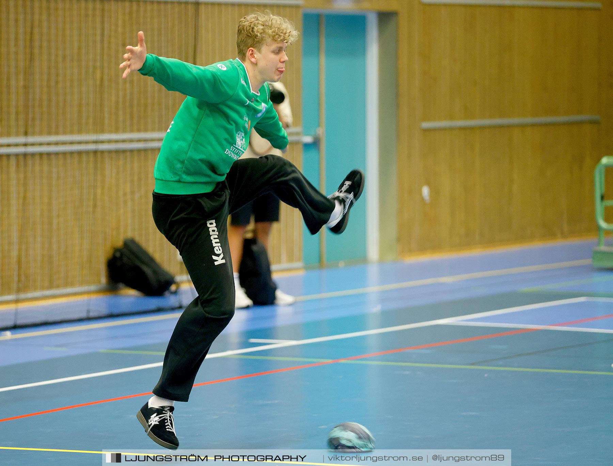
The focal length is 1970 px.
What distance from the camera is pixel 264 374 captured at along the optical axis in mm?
11562

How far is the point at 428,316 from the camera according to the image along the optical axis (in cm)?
1556

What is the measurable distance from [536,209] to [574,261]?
441 centimetres

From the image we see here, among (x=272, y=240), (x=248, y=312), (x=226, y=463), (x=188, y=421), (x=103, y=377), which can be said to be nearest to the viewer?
(x=226, y=463)

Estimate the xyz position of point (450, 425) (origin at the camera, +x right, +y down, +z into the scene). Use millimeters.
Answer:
(666, 890, 9102)

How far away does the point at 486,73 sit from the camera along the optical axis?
82.3 ft

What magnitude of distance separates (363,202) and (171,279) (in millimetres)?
6290

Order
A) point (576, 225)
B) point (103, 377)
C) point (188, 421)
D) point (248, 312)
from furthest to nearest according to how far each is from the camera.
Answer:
1. point (576, 225)
2. point (248, 312)
3. point (103, 377)
4. point (188, 421)

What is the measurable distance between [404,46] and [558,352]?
11230mm

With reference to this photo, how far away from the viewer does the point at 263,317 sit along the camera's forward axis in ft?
51.8

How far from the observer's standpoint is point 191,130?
830cm

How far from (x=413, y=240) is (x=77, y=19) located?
7.62 m

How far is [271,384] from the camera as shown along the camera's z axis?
36.1 feet

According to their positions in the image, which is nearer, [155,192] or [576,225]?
[155,192]

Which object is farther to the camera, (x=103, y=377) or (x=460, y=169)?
(x=460, y=169)

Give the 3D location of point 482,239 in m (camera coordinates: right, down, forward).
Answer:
(2.28, 0.08, 25.47)

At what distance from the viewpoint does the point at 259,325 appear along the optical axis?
15039mm

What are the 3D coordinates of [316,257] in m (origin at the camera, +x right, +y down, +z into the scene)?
(0.12, 0.28, 22.69)

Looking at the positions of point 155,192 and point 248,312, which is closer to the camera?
point 155,192

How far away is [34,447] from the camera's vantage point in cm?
861

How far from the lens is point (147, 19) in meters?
18.1

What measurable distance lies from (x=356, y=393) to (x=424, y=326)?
13.7 ft

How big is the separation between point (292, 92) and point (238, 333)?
7.34 m
